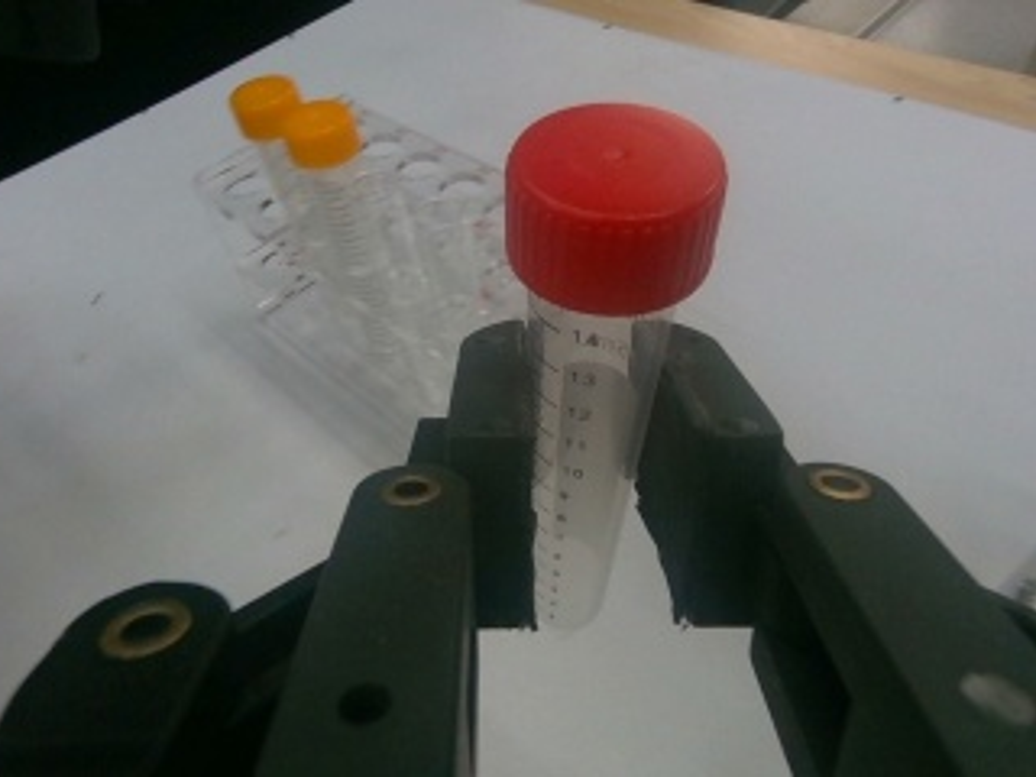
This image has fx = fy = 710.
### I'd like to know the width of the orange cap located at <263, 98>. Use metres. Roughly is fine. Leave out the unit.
0.02

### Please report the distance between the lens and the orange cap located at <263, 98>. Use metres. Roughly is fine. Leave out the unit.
0.21

